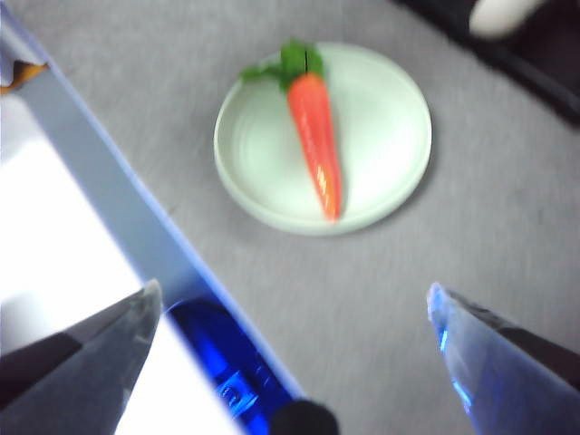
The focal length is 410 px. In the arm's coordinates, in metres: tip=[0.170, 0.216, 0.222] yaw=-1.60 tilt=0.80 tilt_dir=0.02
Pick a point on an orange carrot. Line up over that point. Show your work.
Orange carrot: at (317, 146)
Where the gripper would land: (306, 360)
Offset right in the image ≈ 0.010 m
Offset up in the image ≈ 0.178 m
Image right, in the arm's axes = (cos(yaw), sin(yaw)) = (cos(-1.60), sin(-1.60)) = (-0.029, -1.000)
Image up, in the arm's axes = (-sin(yaw), cos(yaw)) = (1.000, -0.029)
Move = offset right · image right + offset up · image up = 0.010 · (-0.029, -1.000) + 0.178 · (1.000, -0.029) = (0.178, -0.015) m
Target = tip + move = (0.170, 0.216) + (0.178, -0.015) = (0.348, 0.201) m
Length of the move = √(0.178² + (-0.015)²) = 0.179 m
Already lined up (within 0.02 m)? 0.179 ≥ 0.02, so no
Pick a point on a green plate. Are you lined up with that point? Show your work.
Green plate: at (381, 127)
Where the gripper would land: (306, 360)
Offset right in the image ≈ 0.072 m
Offset up in the image ≈ 0.214 m
Image right, in the arm's axes = (cos(yaw), sin(yaw)) = (cos(-1.60), sin(-1.60)) = (-0.029, -1.000)
Image up, in the arm's axes = (-sin(yaw), cos(yaw)) = (1.000, -0.029)
Move = offset right · image right + offset up · image up = 0.072 · (-0.029, -1.000) + 0.214 · (1.000, -0.029) = (0.212, -0.078) m
Target = tip + move = (0.170, 0.216) + (0.212, -0.078) = (0.382, 0.138) m
Length of the move = √(0.212² + (-0.078)²) = 0.226 m
Lined up (within 0.02 m)? 0.226 ≥ 0.02, so no
